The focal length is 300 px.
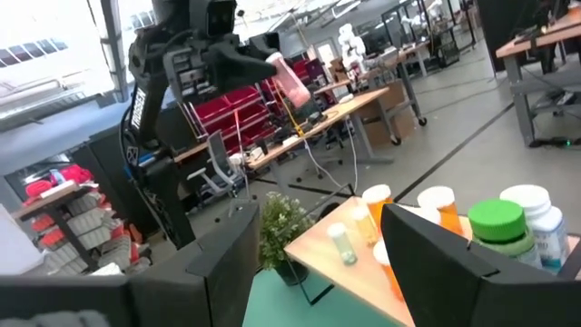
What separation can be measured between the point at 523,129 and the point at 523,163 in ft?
1.287

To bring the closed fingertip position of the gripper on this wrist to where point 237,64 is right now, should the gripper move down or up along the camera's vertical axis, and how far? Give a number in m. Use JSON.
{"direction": "up", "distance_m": 0.137}

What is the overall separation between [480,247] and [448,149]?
3.262 metres

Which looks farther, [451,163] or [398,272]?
[451,163]

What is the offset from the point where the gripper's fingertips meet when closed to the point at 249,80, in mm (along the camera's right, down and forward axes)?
(-62, -121, 247)

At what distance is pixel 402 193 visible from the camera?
2568 mm

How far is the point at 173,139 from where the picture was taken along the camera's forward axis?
4029 mm

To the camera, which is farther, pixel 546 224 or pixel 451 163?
pixel 451 163

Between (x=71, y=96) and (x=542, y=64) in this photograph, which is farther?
(x=71, y=96)

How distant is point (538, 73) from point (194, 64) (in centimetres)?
284.0

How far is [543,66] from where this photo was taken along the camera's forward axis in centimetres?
218.6

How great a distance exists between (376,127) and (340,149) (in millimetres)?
826

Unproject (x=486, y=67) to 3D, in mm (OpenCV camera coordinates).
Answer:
(3173, -1586, 4743)

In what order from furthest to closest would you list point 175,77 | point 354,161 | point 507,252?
1. point 354,161
2. point 175,77
3. point 507,252

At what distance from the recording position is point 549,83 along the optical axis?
215.9 centimetres

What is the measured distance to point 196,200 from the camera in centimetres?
419.9

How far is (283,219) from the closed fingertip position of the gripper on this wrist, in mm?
520

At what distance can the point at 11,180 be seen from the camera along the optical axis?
151.69 inches

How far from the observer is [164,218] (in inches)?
25.67

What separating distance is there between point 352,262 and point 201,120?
12.895ft

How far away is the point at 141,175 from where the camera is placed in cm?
59.1

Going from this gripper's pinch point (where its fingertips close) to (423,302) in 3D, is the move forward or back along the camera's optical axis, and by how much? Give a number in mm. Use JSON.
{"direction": "back", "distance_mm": 31}

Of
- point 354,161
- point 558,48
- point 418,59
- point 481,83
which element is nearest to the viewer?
point 558,48

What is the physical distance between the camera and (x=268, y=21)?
4874mm

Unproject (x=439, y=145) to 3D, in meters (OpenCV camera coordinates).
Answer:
(1.583, -0.204, 3.122)

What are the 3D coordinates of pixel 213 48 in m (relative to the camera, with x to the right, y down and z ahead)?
(-0.091, -0.136, 0.343)

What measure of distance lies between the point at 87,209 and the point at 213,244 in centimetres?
297.1
